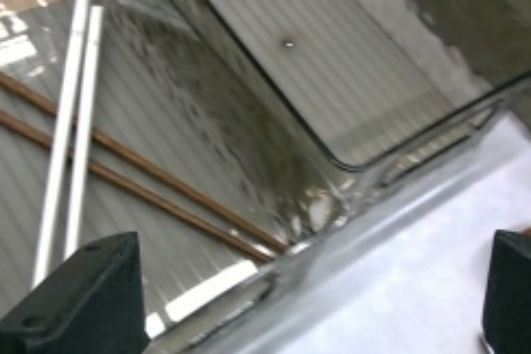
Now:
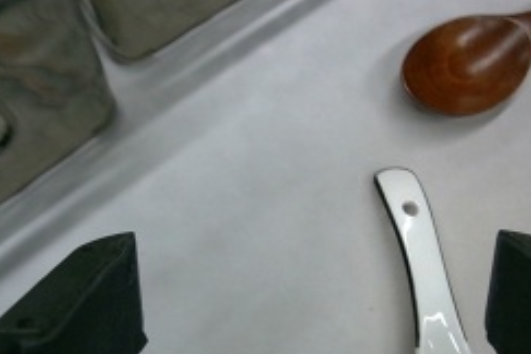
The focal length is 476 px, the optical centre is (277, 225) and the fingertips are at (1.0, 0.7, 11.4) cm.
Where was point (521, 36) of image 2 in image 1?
out of view
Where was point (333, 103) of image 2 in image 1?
[449, 279]
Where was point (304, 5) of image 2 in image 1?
[427, 204]
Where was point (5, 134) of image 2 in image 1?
[260, 297]
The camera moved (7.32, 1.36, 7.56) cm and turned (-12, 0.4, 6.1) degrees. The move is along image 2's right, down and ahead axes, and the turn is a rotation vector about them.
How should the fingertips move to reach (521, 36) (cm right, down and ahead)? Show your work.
Same point in image 1: out of view, so can't triangulate
Depth by eye ≈ 19.3 cm
Right of the camera ≈ 10.0 cm
Down from the camera ≈ -7.8 cm
Offset = (right, down, depth) − fingertips = (10.0, -7.8, 19.3) − (1.0, 0.7, 11.4) = (9.0, -8.5, 7.9) cm
If I closed now, would that point be between the fingertips? no
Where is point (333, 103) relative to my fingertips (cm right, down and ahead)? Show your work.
Same point in image 1: (449, 279)
Lens distortion: small
With the camera's turn undone = (449, 279) rotated by (12, -0.4, -6.1) degrees = (445, 161)
Parallax in x = 445 − 333 = 112 px
Pixels from centre = 445 − 277 = 168 px
Depth = (focal length × move right − pixels from centre × move ahead) ÷ parallax = (476 × 7.32 − 168 × 7.56) ÷ 112 = (3484.32 − 1270.08) ÷ 112 = 2214.24 ÷ 112 = 19.8 cm
Right of the camera = (x − centre x) × depth ÷ focal length = (333 − 277) × 19.8 ÷ 476 = 2.3 cm
Down from the camera = (y − centre y) × depth ÷ focal length = (103 − 225) × 19.8 ÷ 476 = -5.1 cm
Offset = (right, down, depth) − fingertips = (2.3, -5.1, 19.8) − (1.0, 0.7, 11.4) = (1.3, -5.8, 8.4) cm
If I closed now, would that point be between the fingertips? no
